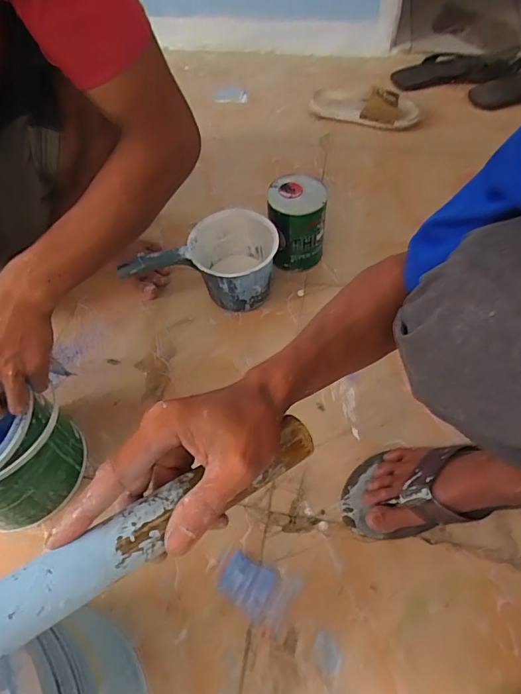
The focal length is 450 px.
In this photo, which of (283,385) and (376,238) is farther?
(376,238)

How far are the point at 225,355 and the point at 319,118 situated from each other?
2.188 ft

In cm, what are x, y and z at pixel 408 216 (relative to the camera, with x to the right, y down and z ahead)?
(31.0, -27.2, 94.6)

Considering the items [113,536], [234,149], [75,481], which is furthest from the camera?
[234,149]

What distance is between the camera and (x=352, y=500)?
0.598 metres

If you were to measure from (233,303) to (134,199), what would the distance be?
0.935ft

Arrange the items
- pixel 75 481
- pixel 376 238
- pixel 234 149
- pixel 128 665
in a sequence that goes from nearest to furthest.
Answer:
pixel 128 665 → pixel 75 481 → pixel 376 238 → pixel 234 149

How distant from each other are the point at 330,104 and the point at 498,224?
3.133ft

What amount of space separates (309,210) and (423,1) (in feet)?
2.791

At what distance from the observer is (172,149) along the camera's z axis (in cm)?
49.6

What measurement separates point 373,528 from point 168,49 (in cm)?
129.7

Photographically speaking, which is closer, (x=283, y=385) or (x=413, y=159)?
(x=283, y=385)

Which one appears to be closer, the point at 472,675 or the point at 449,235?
the point at 449,235

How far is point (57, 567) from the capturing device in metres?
0.236

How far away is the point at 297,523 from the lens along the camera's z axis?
604mm

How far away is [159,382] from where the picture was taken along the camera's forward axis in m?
0.723

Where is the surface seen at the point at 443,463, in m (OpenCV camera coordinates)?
(0.233, 0.148, 0.575)

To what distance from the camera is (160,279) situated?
0.821 metres

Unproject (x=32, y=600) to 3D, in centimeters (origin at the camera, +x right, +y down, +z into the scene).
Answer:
(-11.3, 12.6, 22.4)

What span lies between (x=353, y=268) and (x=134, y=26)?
51.6cm

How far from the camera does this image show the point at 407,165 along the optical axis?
3.213 feet

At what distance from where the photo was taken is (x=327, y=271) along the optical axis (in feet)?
2.745

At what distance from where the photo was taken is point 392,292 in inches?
16.20
